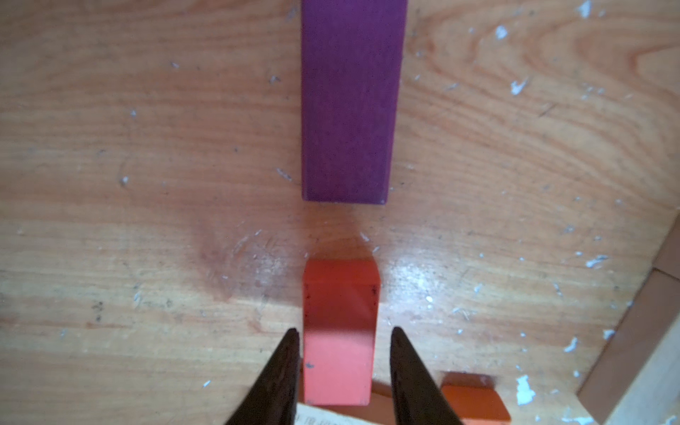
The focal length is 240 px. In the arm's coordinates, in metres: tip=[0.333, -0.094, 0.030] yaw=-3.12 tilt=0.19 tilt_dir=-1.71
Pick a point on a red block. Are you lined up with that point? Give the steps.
Red block: pixel (338, 331)
Where the gripper would land: (344, 339)
Error right in the picture ≈ -0.002 m
Error up in the picture ≈ 0.008 m
Picture right, in the arm's axes = (cos(yaw), sin(yaw)) = (cos(-3.12), sin(-3.12)) = (-1.000, -0.022)
Picture up, in the arm's axes = (-sin(yaw), cos(yaw)) = (0.022, -1.000)
Move = error right * picture right + error up * picture up = -0.002 * (-1.000, -0.022) + 0.008 * (0.022, -1.000) = (0.002, -0.008) m
Goal = tip + move = (0.333, -0.094) + (0.002, -0.008) = (0.335, -0.102) m
Length of the move = sqrt(0.002^2 + (-0.008)^2) = 0.008 m
Lined up (within 0.02 m)? 0.008 < 0.02, so yes
